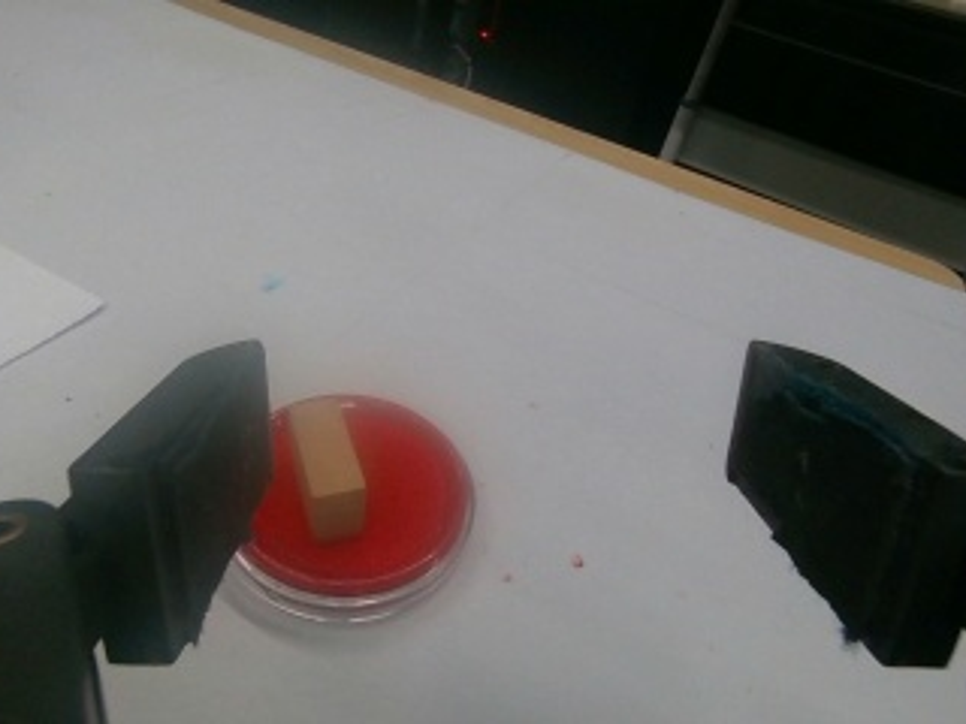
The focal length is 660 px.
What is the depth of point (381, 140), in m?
0.440
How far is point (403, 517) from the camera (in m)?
0.200
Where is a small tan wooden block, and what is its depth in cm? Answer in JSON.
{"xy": [330, 478], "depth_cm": 17.8}
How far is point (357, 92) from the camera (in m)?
0.499
